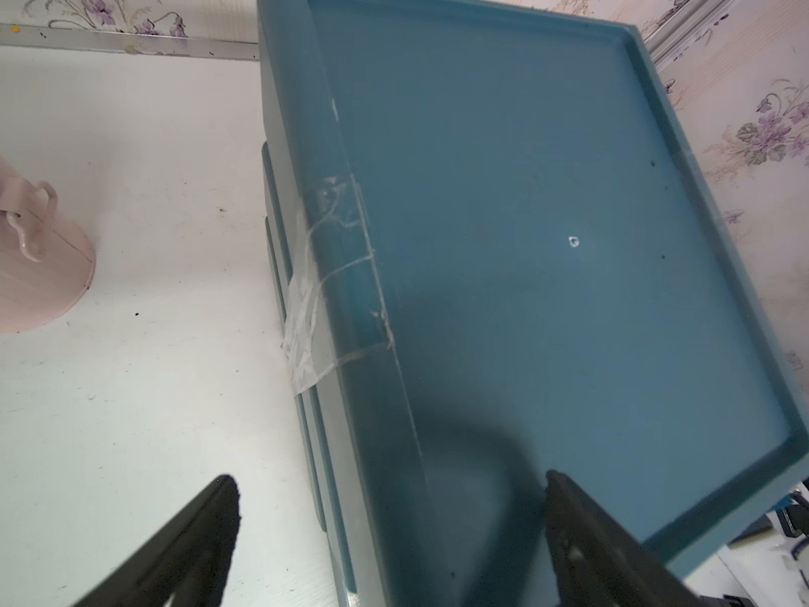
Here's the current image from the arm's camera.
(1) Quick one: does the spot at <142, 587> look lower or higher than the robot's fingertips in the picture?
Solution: Lower
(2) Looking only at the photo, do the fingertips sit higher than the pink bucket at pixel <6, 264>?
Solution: No
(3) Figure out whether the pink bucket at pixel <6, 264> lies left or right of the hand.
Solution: Left
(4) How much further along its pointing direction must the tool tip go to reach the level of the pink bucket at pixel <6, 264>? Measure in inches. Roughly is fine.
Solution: 5 in
